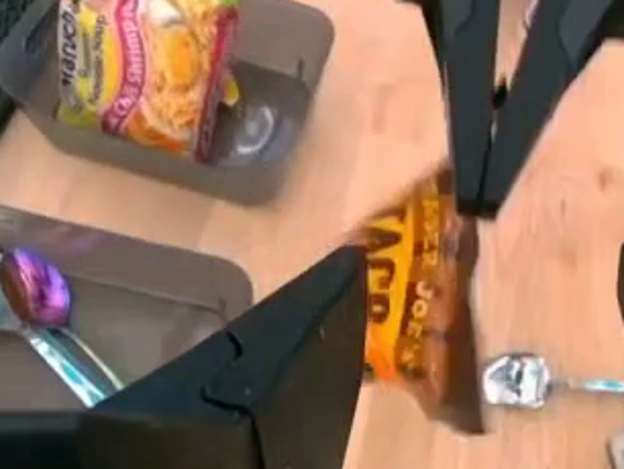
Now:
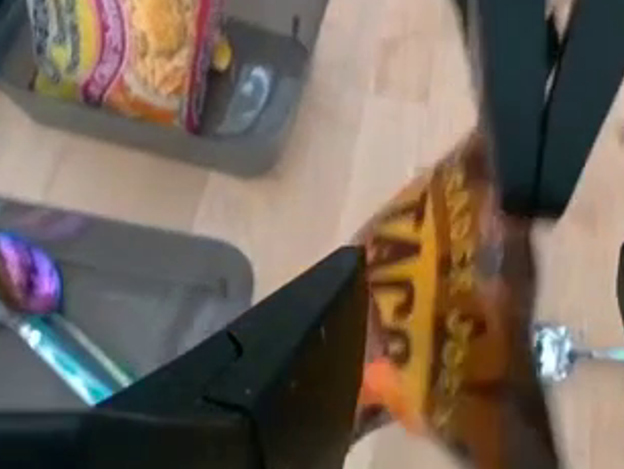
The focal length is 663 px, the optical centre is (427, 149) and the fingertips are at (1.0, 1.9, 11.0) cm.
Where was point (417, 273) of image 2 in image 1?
[398, 253]
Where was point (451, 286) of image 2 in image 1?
[421, 263]
